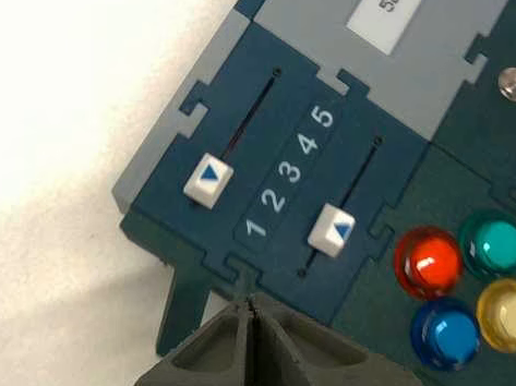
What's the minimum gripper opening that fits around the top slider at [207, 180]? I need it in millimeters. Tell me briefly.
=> To grasp the top slider at [207, 180], the gripper must open about 14 mm.
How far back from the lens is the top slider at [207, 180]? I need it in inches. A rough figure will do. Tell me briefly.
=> The distance between the lens and the top slider at [207, 180] is 7 in.
